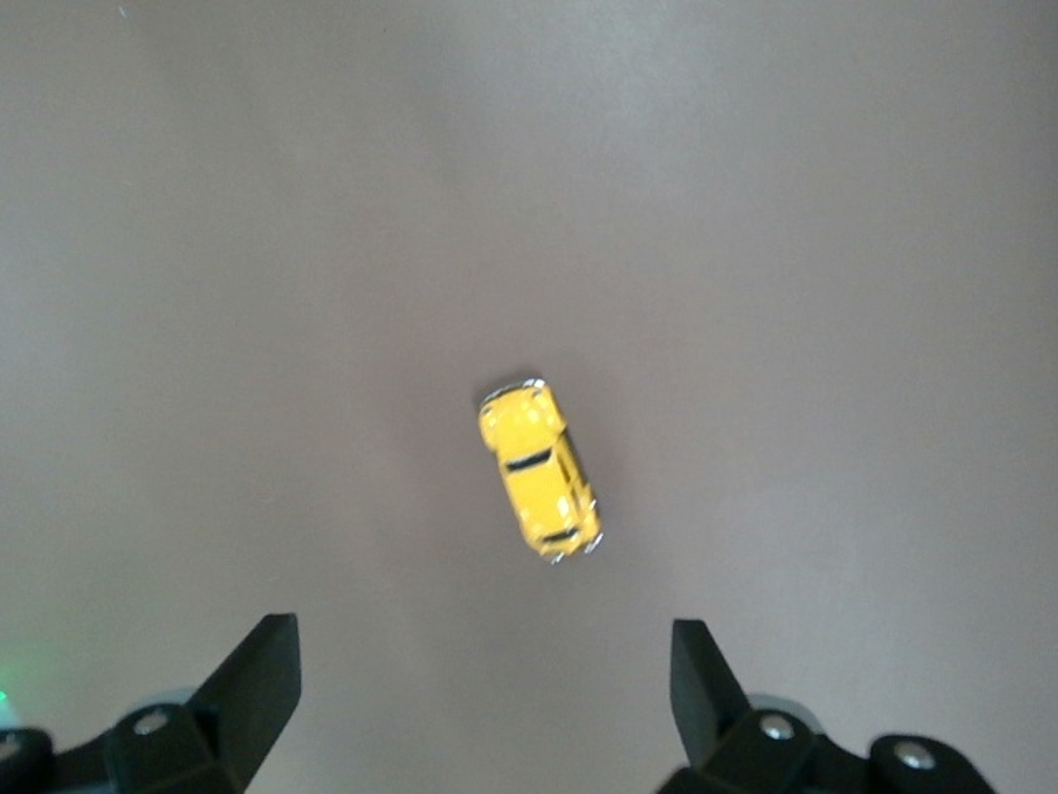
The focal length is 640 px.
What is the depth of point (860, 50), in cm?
32.8
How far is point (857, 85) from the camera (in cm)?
33.1
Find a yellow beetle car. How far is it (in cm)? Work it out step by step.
Position in the image: (519, 417)
Edge pixels: (506, 386), (575, 553)
Size in the image = √((575 − 506)² + (553 − 386)²) = 181 px
Real size ≈ 10.9 cm
Distance from the camera = focal length × real size ÷ size in the image = 640 × 10.9 ÷ 181 = 38.5 cm
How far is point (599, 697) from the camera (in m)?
0.433
